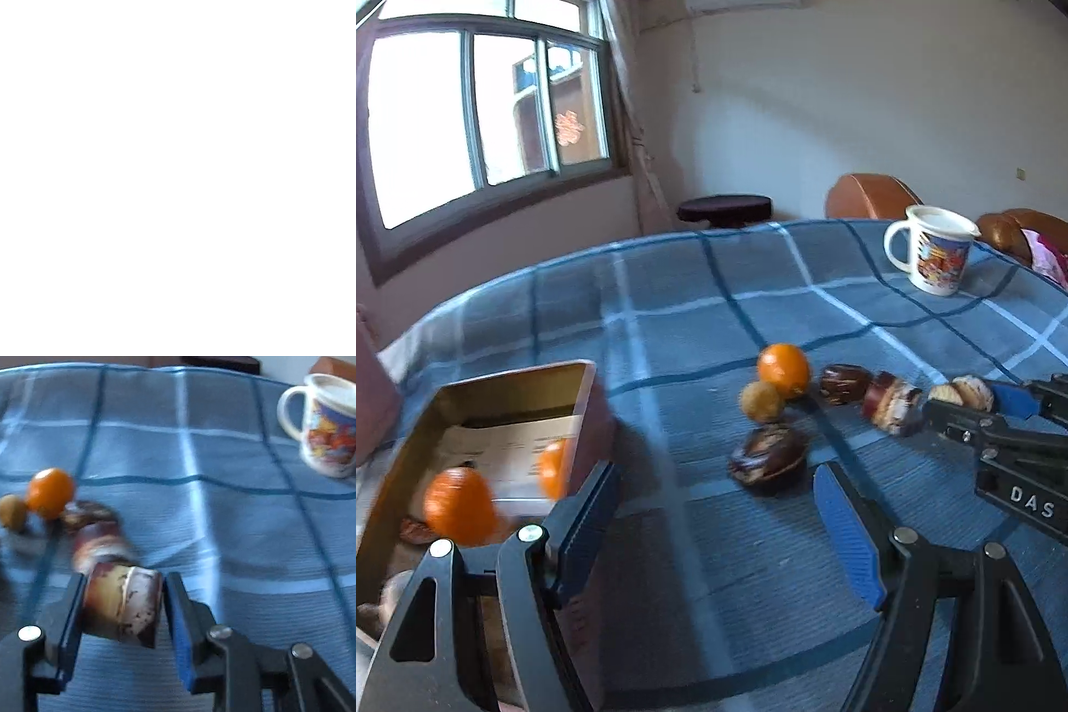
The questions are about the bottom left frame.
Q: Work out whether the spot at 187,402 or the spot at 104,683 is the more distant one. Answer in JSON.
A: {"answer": "spot at 187,402"}
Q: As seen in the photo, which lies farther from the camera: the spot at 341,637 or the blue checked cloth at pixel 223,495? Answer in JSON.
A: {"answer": "blue checked cloth at pixel 223,495"}
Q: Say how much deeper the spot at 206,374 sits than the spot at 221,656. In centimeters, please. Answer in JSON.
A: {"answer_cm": 25.0}
